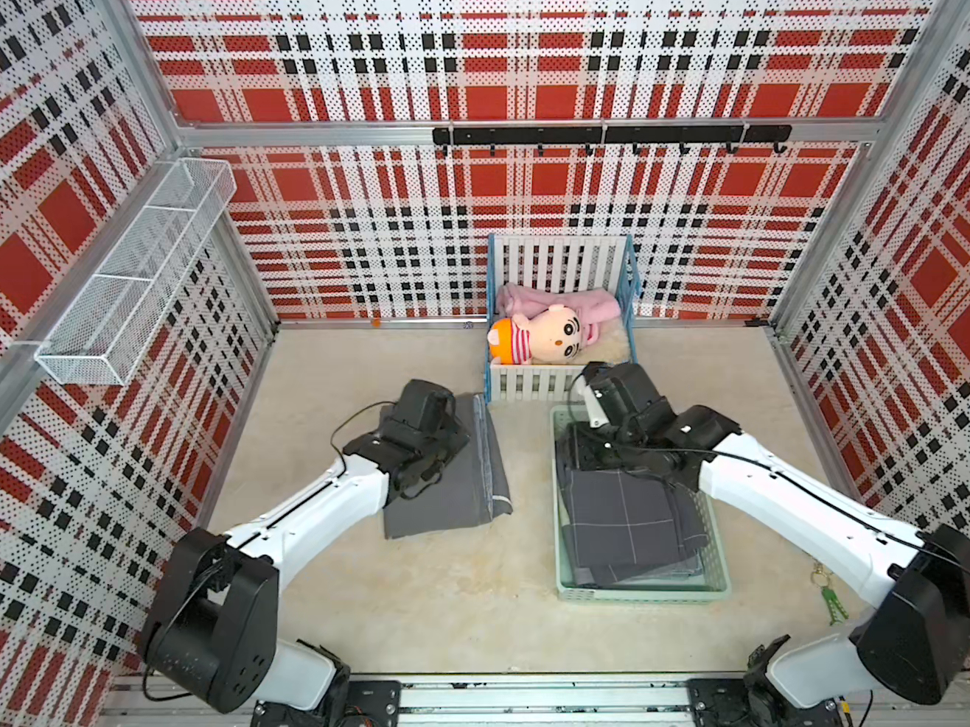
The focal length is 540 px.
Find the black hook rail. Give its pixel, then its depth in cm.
(587, 136), 89.3 cm
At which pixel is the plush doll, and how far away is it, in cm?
(556, 334), 102.6 cm
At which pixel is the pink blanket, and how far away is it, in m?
(512, 300), 1.079 m
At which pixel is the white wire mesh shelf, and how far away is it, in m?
(102, 336), 0.699 m
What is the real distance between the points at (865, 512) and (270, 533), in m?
0.52
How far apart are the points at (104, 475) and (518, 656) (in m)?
0.65
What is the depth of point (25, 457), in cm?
63.9
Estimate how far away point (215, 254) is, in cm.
106.9
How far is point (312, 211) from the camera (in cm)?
105.4
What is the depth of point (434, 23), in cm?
79.9
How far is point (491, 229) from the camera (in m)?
1.10
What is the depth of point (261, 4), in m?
0.78
